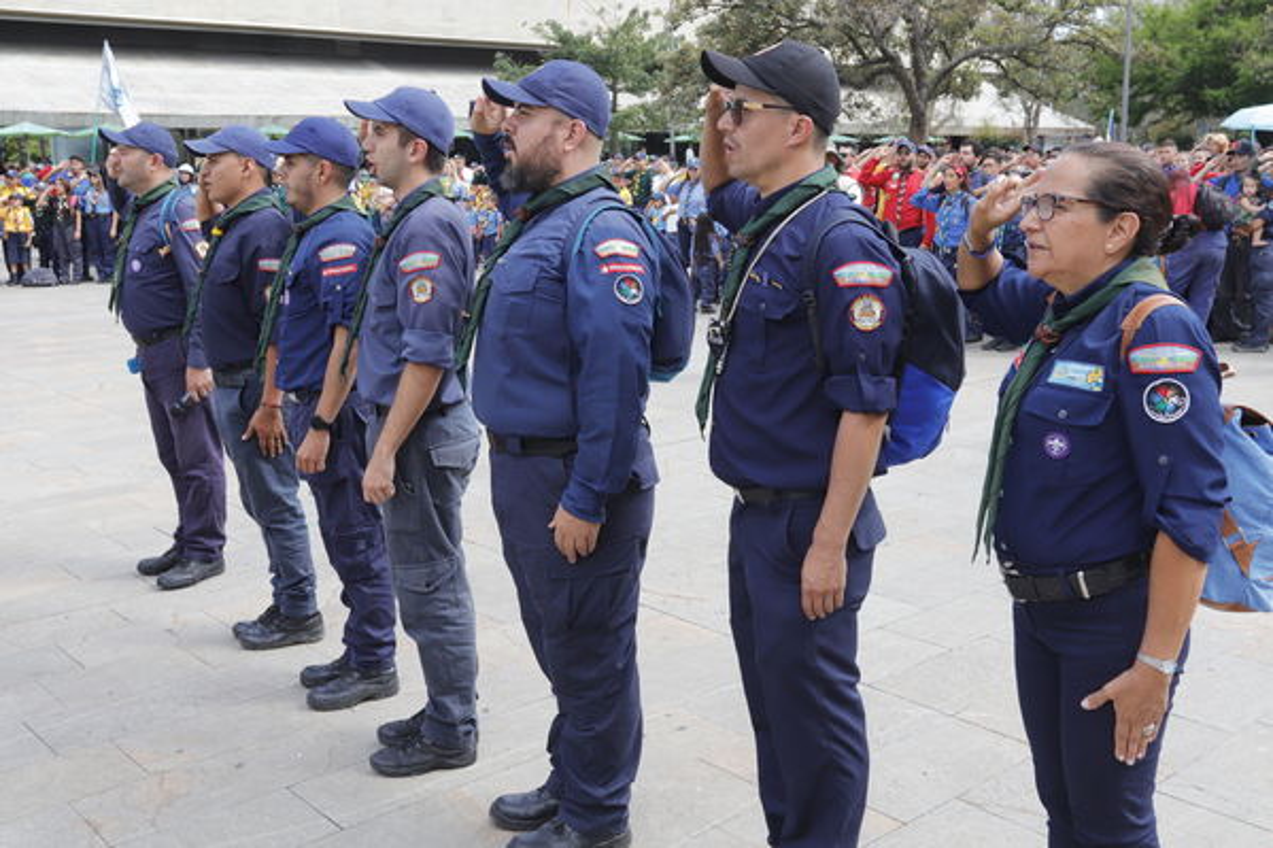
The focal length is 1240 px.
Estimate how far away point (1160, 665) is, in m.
2.225
